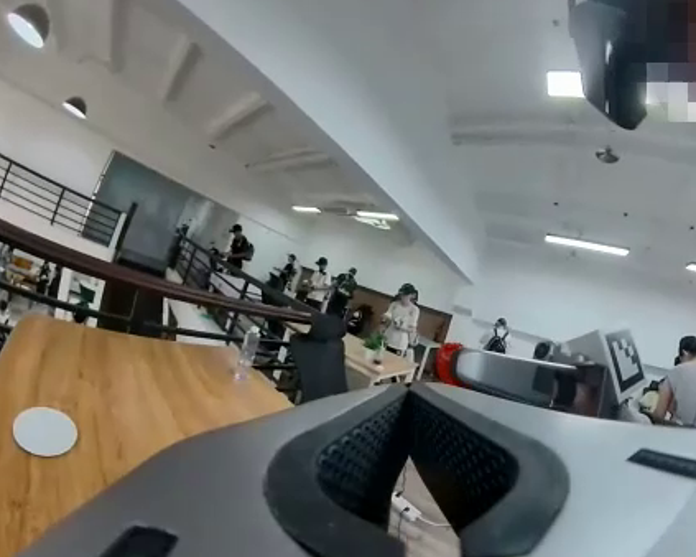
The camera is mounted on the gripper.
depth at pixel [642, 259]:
2.44m
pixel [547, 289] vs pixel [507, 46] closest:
Pixel [507, 46]
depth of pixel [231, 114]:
4.36m
